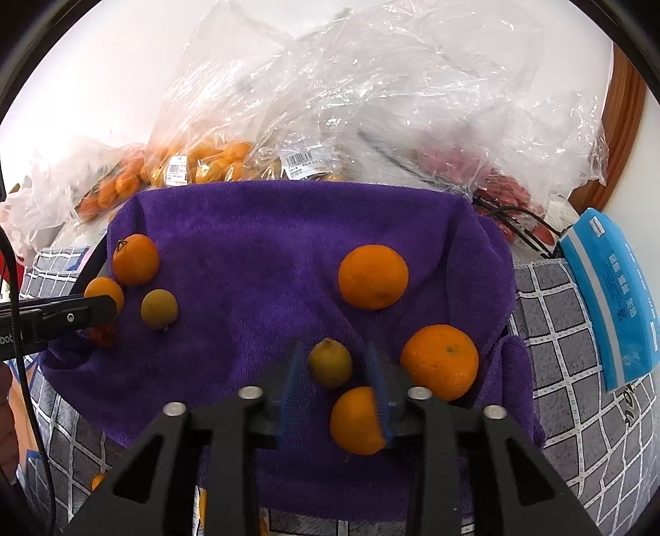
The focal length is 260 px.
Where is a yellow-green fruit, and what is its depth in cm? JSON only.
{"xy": [331, 363], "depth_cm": 12.0}
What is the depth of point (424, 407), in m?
0.07
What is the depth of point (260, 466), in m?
0.10
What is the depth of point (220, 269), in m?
0.17
